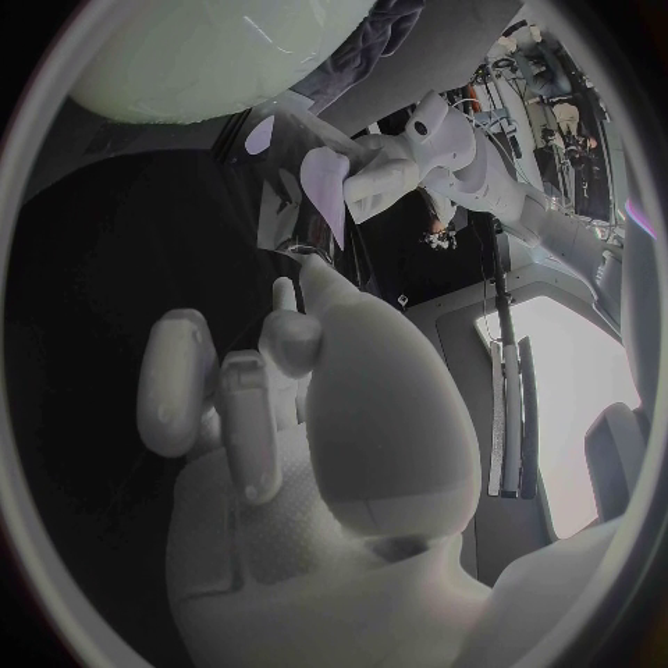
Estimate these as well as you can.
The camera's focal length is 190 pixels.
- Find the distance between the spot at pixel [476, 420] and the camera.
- 1150 mm
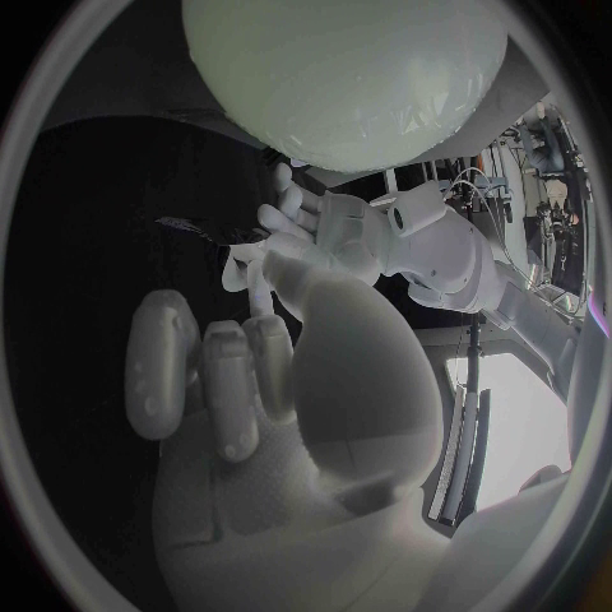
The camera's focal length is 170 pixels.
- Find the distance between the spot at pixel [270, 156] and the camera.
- 306 mm
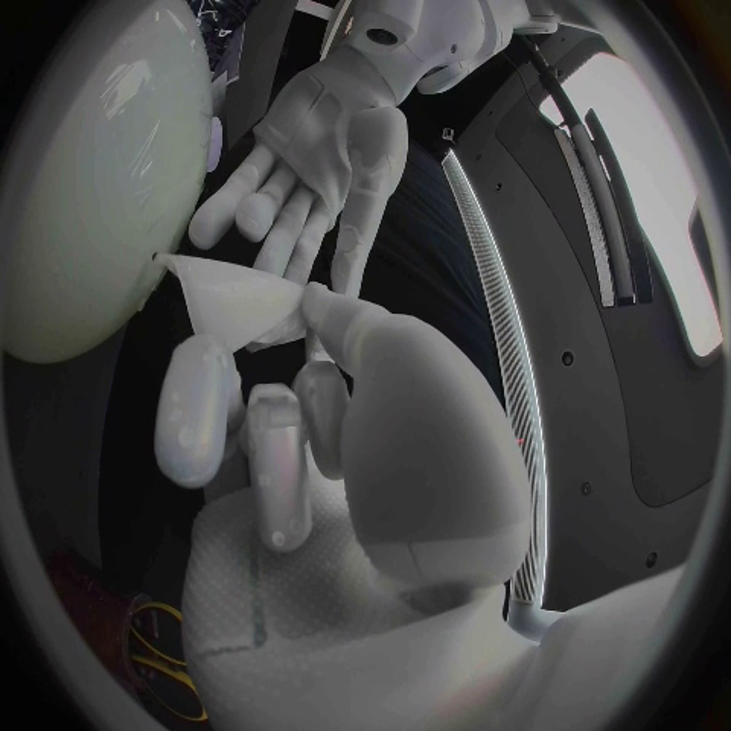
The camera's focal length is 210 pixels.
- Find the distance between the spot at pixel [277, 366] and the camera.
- 561 mm
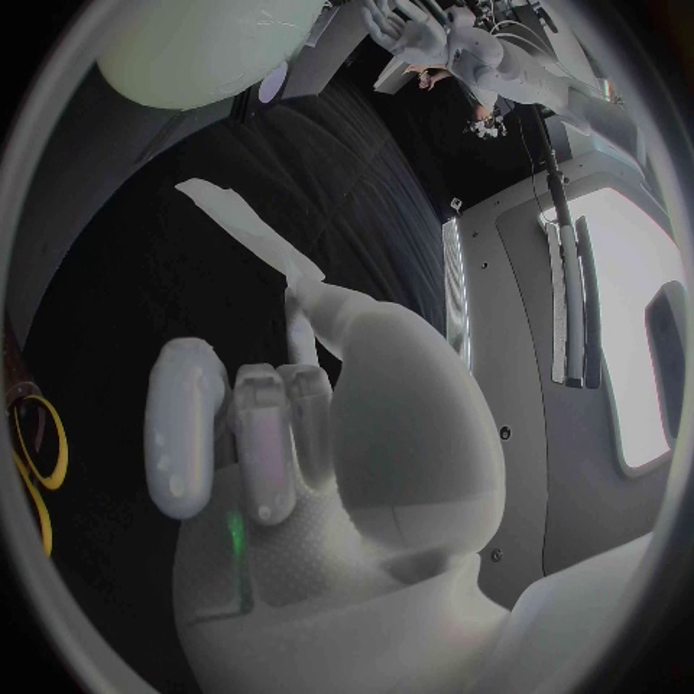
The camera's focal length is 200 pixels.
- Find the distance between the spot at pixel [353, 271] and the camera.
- 913 mm
